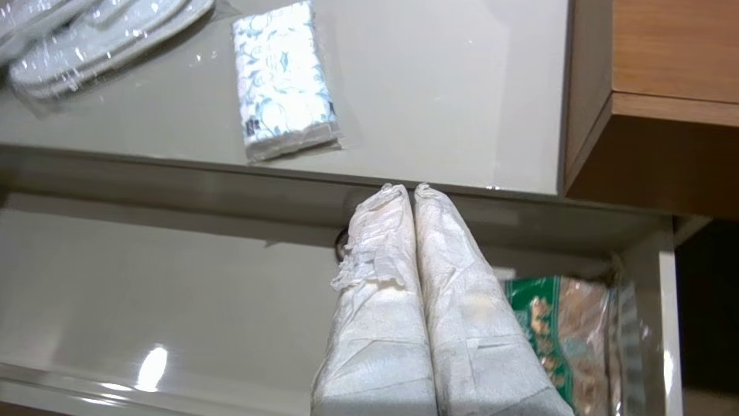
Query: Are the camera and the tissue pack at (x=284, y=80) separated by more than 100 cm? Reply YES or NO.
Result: NO
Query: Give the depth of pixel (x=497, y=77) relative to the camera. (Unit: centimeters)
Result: Close to 56 cm.
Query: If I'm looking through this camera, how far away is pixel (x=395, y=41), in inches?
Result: Somewhere near 23 in.
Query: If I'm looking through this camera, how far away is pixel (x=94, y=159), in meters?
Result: Approximately 0.59 m.
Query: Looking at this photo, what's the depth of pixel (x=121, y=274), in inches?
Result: Around 29 in.
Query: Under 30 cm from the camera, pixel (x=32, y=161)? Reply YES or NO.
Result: NO
